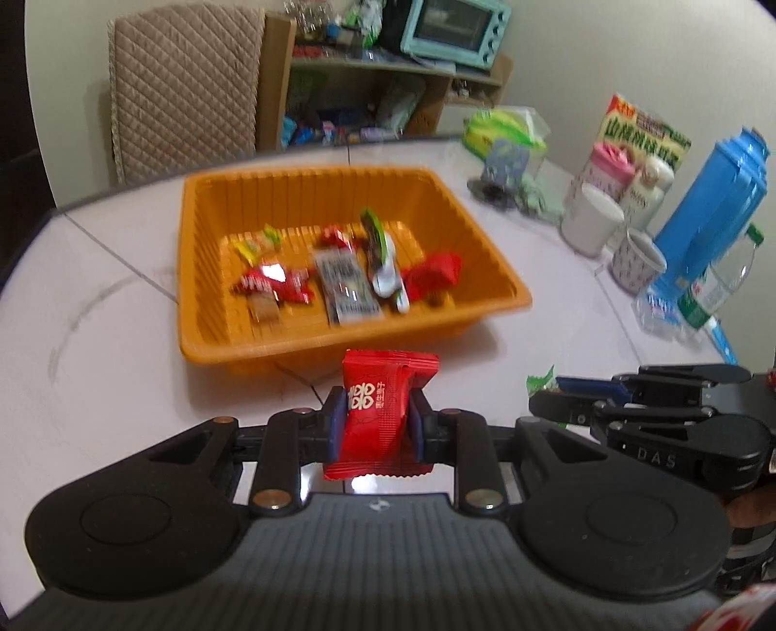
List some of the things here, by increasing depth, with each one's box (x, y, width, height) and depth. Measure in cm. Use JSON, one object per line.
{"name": "yellow candy wrapper", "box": [234, 224, 47, 43], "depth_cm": 33.4}
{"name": "orange plastic basket", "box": [178, 167, 354, 198], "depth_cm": 40.6}
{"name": "clear plastic bottle", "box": [632, 287, 51, 53], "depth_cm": 40.7}
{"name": "white cup", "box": [610, 228, 57, 67], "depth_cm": 43.5}
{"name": "white cup", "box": [560, 183, 65, 74], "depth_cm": 46.1}
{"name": "pink lidded jar", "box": [564, 143, 71, 64], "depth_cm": 49.3}
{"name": "green tissue pack", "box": [462, 107, 88, 70], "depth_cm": 57.1}
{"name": "beige quilted chair", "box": [109, 3, 156, 181], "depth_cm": 71.9}

